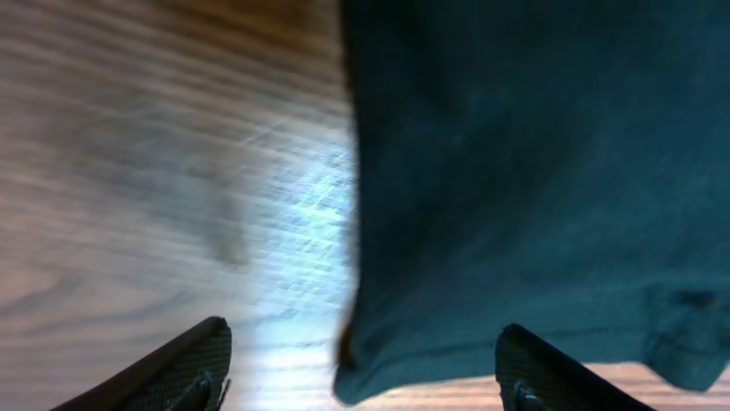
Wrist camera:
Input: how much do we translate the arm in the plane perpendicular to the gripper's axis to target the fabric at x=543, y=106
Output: It needs 42mm to the right and 55mm up.
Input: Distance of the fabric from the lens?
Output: It's 85mm away.
